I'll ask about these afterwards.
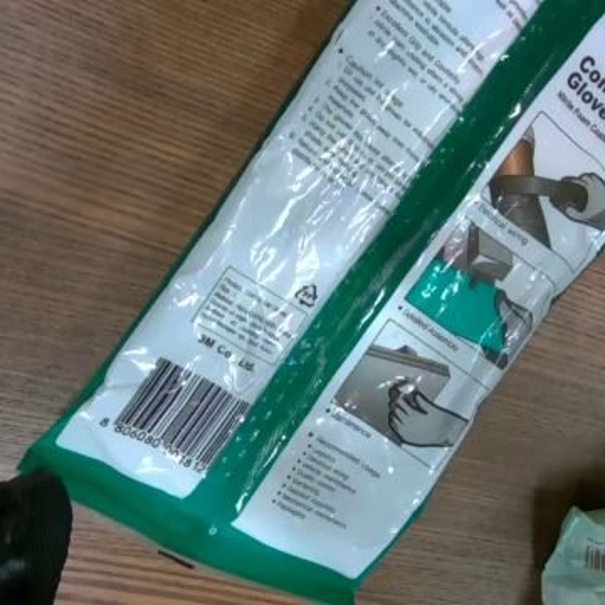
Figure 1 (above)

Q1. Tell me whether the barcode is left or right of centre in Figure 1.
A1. left

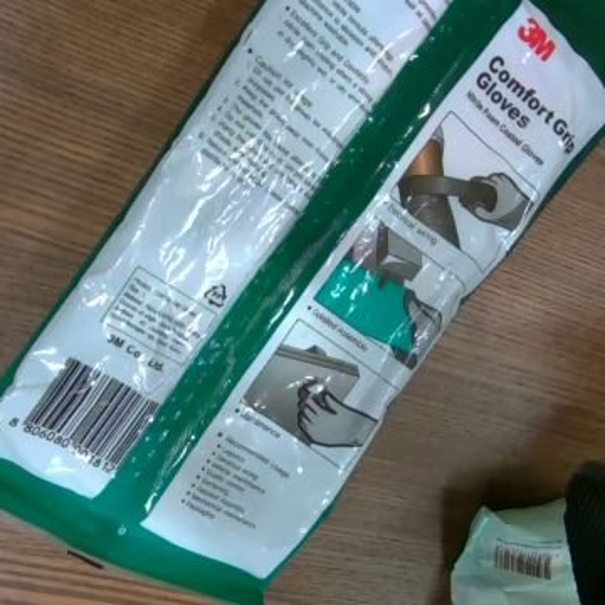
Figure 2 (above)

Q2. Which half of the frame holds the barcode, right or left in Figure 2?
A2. left

